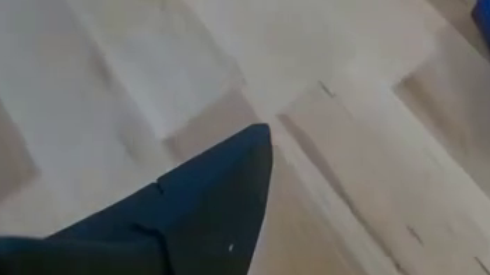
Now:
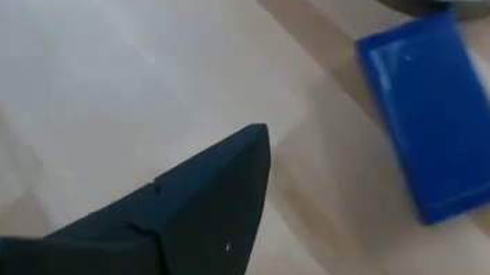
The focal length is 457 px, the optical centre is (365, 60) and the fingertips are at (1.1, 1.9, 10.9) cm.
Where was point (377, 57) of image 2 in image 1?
out of view
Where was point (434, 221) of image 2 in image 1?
out of view
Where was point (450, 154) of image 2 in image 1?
out of view
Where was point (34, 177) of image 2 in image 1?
[237, 80]
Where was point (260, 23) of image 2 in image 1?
out of view
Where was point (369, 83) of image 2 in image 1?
[481, 29]
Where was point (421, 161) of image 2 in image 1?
out of view
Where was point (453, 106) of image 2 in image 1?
out of view
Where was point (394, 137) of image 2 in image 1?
out of view
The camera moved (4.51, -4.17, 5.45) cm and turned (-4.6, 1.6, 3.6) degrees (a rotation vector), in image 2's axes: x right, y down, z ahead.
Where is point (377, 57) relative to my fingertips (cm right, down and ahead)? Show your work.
Same point in image 1: out of view, so can't triangulate
Estimated depth ≈ 14.5 cm
Right of the camera = (x - centre x) * depth / focal length = (377 - 365) * 14.5 / 457 = 0.4 cm
Down from the camera = (y - centre y) * depth / focal length = (57 - 60) * 14.5 / 457 = -0.1 cm
From the fingertips = (right, down, depth) - fingertips = (0.4, -0.1, 14.5) - (1.1, 1.9, 10.9) = (-0.7, -2.0, 3.6) cm
Is that point where the fingertips would close? no
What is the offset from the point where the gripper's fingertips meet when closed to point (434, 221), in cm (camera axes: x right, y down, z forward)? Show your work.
Same point in image 1: out of view, so can't triangulate
Estimated depth ≈ 13.0 cm
Right of the camera = (x - centre x) * depth / focal length = (434 - 365) * 13.0 / 457 = 2.0 cm
Down from the camera = (y - centre y) * depth / focal length = (221 - 60) * 13.0 / 457 = 4.6 cm
From the fingertips = (right, down, depth) - fingertips = (2.0, 4.6, 13.0) - (1.1, 1.9, 10.9) = (0.9, 2.7, 2.1) cm
Is that point where the fingertips would close? no
